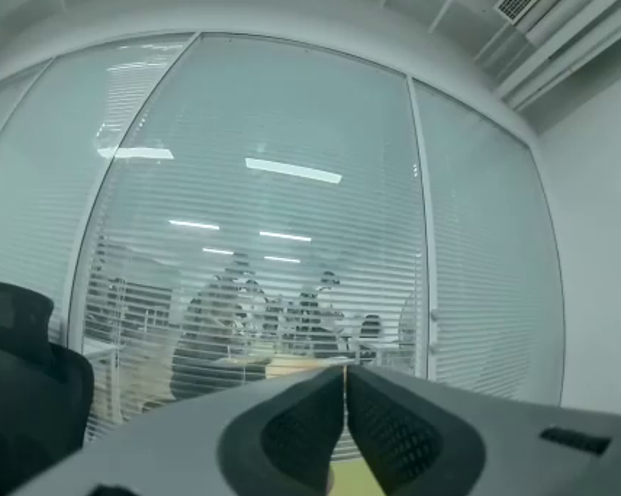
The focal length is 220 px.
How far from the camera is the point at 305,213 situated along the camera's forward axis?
631mm

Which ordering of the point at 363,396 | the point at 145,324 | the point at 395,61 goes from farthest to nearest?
the point at 395,61 > the point at 145,324 > the point at 363,396

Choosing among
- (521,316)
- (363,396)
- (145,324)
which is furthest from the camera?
(521,316)

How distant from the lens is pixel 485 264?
2.291 feet

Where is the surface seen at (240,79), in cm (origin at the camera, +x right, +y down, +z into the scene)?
(-29.0, -65.5, 73.7)

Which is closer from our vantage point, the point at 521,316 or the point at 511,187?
the point at 521,316

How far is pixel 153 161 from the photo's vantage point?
599mm

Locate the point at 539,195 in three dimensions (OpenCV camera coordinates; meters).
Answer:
(1.404, -0.363, 0.920)

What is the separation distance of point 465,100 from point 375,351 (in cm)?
143.8

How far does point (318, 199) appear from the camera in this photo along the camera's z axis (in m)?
0.650

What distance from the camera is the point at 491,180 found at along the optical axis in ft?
2.728

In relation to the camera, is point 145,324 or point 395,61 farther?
point 395,61

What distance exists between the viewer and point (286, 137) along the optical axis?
69.2 centimetres

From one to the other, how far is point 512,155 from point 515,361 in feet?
3.870

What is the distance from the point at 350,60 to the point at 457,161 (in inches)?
28.09

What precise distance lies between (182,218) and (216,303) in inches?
9.99

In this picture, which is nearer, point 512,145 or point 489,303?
point 489,303

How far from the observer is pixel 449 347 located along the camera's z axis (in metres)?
0.587

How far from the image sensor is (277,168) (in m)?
0.656

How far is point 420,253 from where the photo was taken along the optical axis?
0.656m

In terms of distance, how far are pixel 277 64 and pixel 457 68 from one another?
129.7cm

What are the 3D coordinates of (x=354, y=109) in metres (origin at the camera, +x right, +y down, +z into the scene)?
(0.161, -0.553, 0.781)

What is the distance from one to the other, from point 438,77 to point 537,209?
99.3 centimetres
